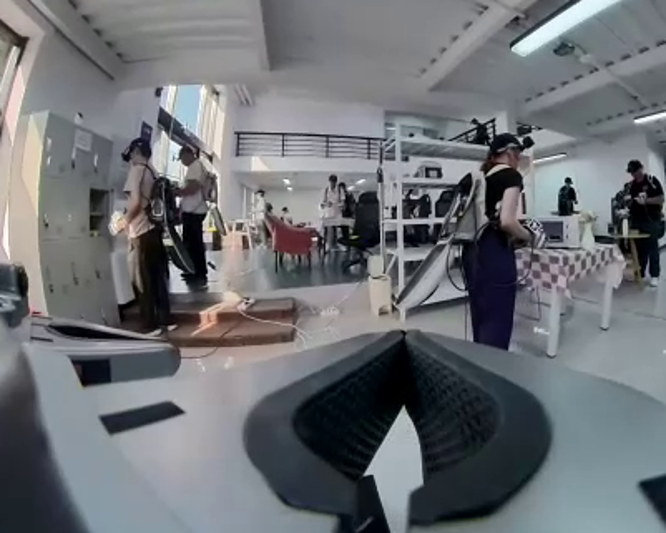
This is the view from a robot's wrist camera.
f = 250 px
- Is the camera more than 10 feet away from the surface at <552, 249>?
- No.
- what depth is the surface at <570, 238> at
In feet, please. Round it.
- ~4 feet.
- Which would the camera see as farther away: the surface at <226, 279> or the surface at <231, 44>?
- The surface at <226, 279>.
